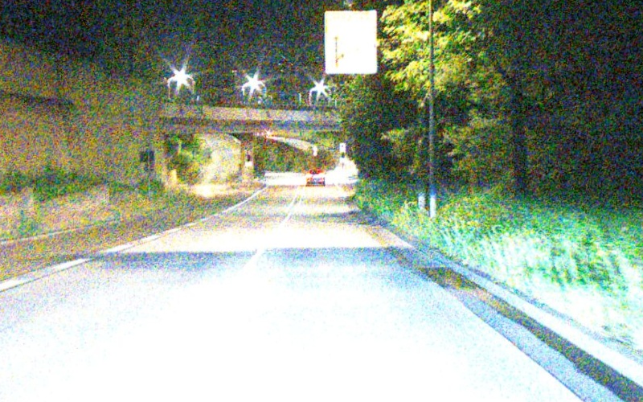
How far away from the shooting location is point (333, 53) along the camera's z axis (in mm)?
44806

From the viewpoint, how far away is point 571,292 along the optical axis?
1355 centimetres

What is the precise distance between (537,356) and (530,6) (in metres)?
7.55

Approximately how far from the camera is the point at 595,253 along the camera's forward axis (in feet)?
63.9

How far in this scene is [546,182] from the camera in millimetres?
31547

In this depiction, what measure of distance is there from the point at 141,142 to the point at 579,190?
173ft

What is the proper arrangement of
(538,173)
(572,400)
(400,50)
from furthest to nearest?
(400,50) → (538,173) → (572,400)

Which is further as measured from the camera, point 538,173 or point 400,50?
point 400,50

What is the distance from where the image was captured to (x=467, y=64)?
36.3 metres

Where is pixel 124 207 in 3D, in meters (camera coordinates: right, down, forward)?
(-8.85, 0.24, 58.85)

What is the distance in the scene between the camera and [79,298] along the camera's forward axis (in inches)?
692

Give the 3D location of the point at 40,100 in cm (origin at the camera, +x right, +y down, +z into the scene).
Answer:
(-1192, -410, 5532)

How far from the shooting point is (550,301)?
1494cm

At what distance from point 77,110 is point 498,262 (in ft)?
146

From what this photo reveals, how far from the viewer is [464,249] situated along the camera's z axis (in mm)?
23815

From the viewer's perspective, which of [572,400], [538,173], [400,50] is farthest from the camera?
[400,50]

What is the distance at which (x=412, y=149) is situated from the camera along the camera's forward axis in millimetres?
43215

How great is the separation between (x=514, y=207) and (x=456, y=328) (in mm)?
17090

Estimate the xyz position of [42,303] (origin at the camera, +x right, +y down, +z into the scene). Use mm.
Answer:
(-3592, 1259, 16799)

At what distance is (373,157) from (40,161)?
698 inches

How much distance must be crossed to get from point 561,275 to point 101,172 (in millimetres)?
52708

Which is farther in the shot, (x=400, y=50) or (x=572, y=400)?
(x=400, y=50)
